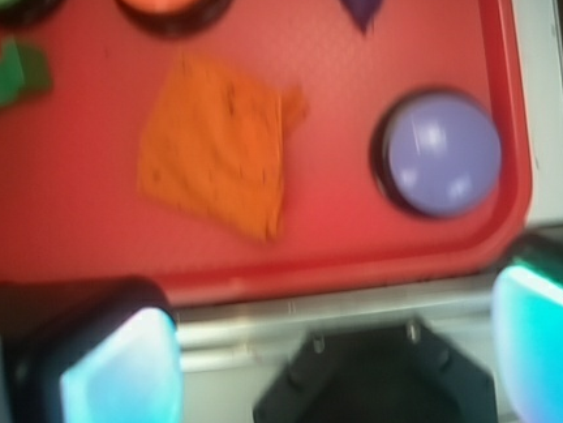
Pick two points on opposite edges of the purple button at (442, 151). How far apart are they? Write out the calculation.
Real span ≈ 7.8 cm
Edges: (378, 174), (496, 133)
Span in the image = √((496 − 378)² + (174 − 133)²) = 125 px
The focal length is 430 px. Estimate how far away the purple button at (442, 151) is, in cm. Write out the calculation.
Depth = focal length × real span / span in the image = 430 × 7.8 / 125 = 26.8 cm
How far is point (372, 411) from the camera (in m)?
0.23
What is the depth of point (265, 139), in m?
0.26
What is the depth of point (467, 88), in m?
0.29
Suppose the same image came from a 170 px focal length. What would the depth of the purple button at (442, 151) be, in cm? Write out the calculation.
Depth = focal length × real span / span in the image = 170 × 7.8 / 125 = 10.6 cm
